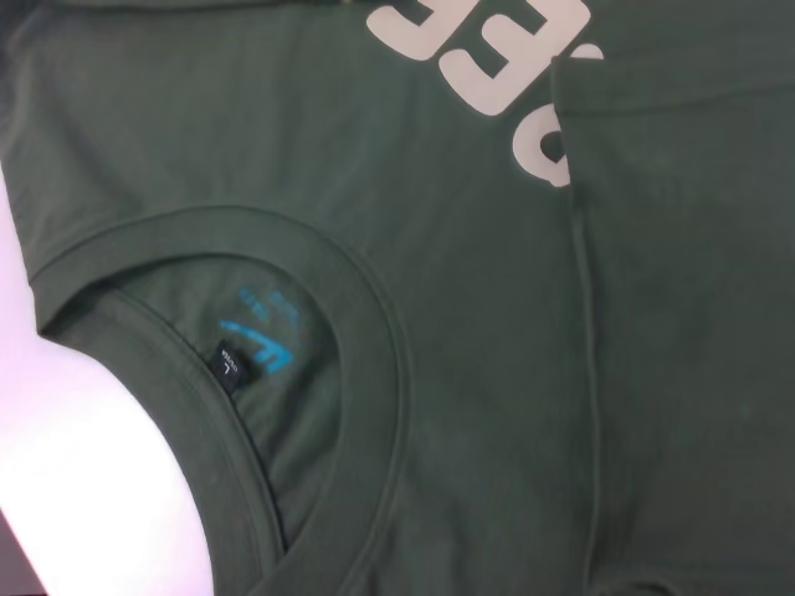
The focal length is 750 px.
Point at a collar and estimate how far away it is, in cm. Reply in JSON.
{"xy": [362, 312], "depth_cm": 27.8}
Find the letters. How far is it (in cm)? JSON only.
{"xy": [497, 50], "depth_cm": 29.5}
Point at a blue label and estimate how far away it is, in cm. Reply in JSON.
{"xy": [280, 358], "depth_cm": 28.3}
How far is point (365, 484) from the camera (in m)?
0.259
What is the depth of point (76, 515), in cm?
29.0
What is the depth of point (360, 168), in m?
0.297
